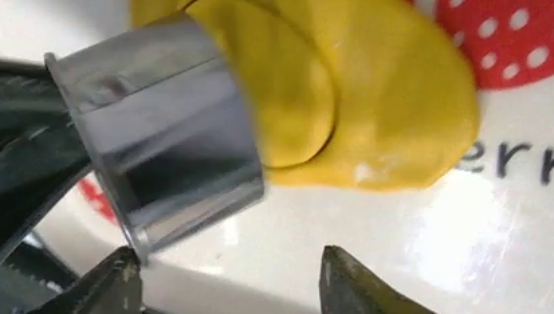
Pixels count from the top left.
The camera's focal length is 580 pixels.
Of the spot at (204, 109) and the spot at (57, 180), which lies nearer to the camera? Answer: The spot at (204, 109).
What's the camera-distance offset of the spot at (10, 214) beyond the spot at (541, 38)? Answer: 0.026 m.
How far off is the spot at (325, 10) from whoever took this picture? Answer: 0.139 m.
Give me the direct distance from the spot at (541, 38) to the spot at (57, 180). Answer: 0.124 m.
